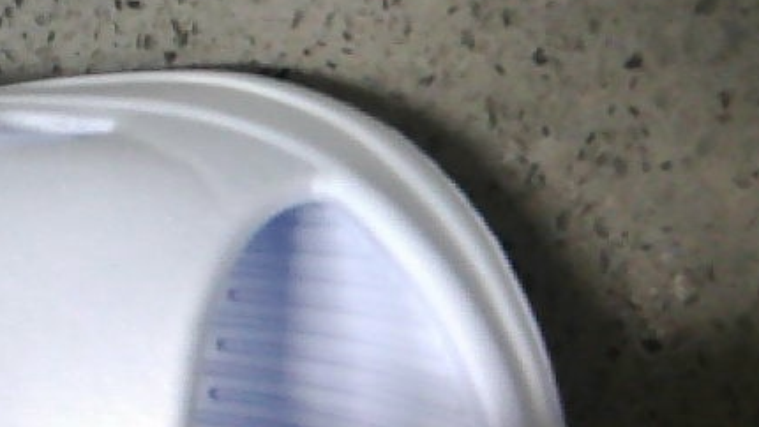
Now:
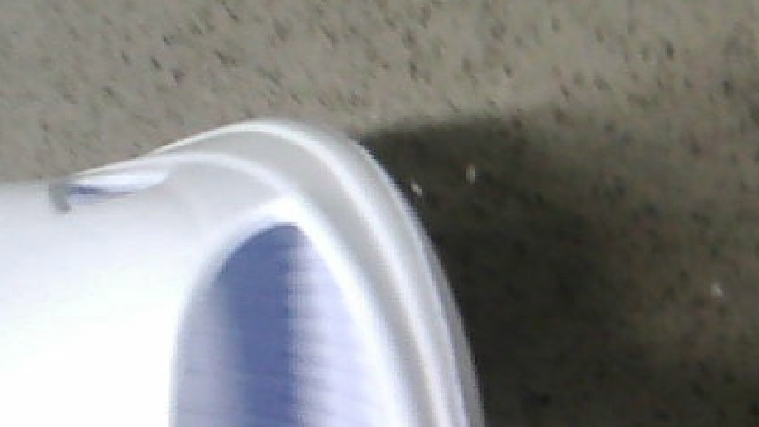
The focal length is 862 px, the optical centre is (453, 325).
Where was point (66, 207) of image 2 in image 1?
moved
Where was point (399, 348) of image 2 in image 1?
moved
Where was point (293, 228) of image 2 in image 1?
moved
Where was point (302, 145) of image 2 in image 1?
moved
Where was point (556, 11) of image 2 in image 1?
out of view
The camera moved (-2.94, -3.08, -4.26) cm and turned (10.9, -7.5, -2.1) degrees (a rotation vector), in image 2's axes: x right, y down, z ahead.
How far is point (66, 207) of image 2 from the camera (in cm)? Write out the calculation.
Same point in image 1: it moved, so can't triangulate
Depth by eye: about 14.2 cm
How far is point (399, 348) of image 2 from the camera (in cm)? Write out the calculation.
Same point in image 1: it moved, so can't triangulate
Depth by eye: about 10.8 cm
